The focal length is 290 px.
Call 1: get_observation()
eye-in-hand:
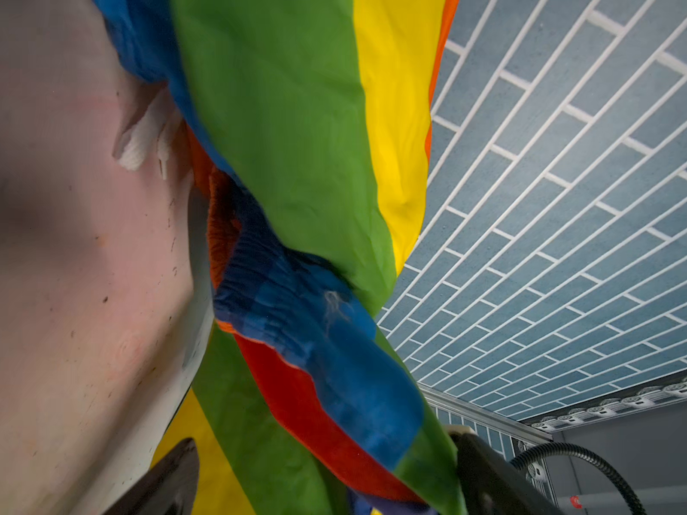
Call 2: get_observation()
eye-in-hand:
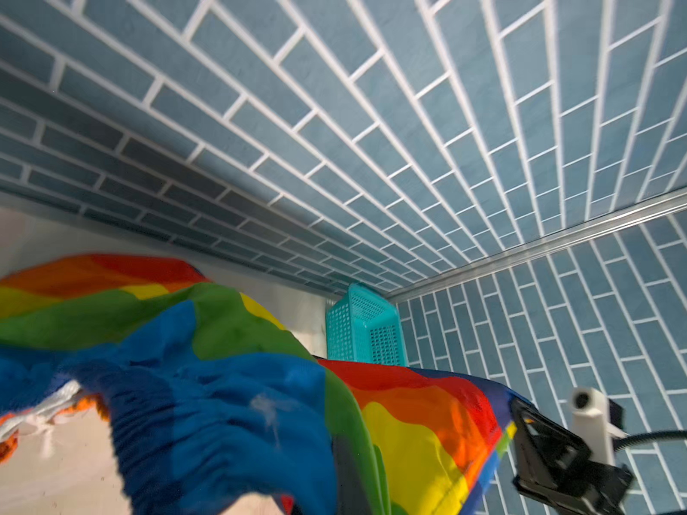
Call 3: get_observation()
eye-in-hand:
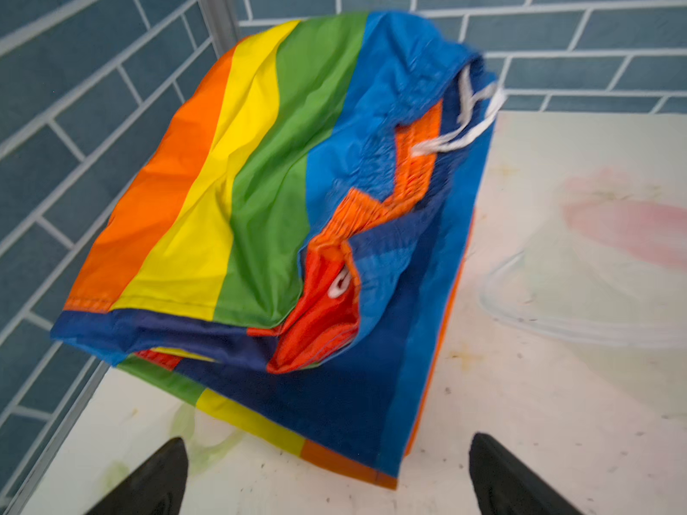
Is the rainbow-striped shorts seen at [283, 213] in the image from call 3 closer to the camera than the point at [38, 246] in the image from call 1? No
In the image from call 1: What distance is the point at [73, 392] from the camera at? 13.2 centimetres
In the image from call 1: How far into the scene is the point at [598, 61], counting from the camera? 32.3 centimetres
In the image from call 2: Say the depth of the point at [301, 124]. 34.3 centimetres
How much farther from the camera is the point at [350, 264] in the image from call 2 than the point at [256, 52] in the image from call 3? 47.7 centimetres
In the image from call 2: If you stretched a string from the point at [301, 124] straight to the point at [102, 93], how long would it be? 19.5 centimetres
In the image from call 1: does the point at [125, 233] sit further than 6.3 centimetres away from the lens Yes
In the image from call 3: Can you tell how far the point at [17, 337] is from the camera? 21.4 centimetres
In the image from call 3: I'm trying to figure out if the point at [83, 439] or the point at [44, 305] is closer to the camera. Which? The point at [83, 439]
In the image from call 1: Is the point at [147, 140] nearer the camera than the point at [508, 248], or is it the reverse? The point at [147, 140]
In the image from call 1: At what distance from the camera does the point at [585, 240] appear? 44.8 centimetres
